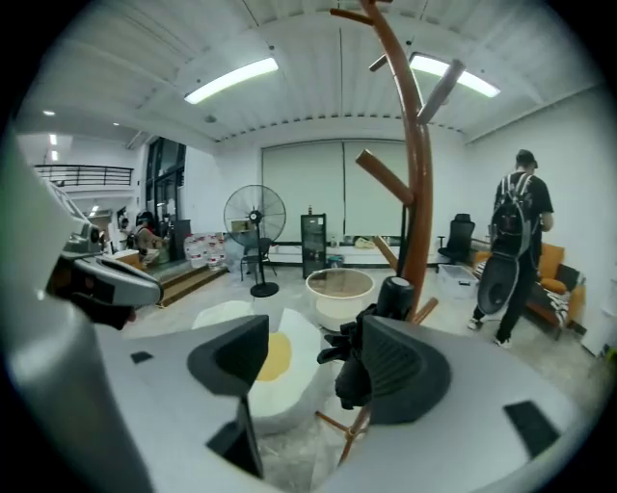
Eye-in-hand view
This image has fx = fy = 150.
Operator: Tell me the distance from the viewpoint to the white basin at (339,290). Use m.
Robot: 1.57
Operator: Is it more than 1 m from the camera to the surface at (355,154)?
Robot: Yep
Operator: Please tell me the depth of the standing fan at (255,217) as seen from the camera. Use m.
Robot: 1.72
